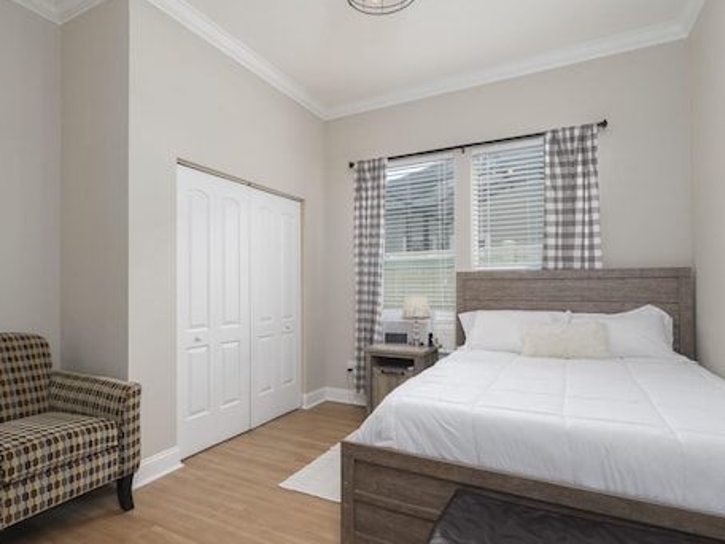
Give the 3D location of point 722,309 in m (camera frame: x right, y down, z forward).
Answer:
(2.09, 0.22, 2.53)

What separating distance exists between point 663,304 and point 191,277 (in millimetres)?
3371

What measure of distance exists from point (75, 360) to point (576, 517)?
9.51ft

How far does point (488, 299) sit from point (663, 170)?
5.09ft

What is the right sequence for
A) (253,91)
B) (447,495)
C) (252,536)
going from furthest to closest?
(253,91)
(252,536)
(447,495)

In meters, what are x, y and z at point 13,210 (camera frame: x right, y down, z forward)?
(-2.18, -0.38, 2.52)

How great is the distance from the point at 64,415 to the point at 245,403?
1.40 m

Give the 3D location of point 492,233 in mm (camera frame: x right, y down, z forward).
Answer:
(1128, -337, 3739)

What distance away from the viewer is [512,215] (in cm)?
367

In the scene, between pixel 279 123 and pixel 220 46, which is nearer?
pixel 220 46

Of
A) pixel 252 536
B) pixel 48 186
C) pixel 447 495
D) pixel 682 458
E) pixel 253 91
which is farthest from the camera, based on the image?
pixel 253 91

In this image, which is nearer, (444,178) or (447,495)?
(447,495)

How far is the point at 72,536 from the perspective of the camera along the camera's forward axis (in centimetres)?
191

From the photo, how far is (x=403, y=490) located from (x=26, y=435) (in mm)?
1718

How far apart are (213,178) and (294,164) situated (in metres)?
1.05

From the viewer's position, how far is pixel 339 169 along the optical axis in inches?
175

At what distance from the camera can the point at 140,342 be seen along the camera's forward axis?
2499 mm

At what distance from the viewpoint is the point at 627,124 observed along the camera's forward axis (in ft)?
10.9

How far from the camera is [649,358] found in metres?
2.75

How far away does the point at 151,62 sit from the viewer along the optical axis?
2630 millimetres

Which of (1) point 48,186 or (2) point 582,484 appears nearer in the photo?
(2) point 582,484

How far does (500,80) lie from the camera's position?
12.2ft

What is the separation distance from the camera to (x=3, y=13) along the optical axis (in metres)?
2.51
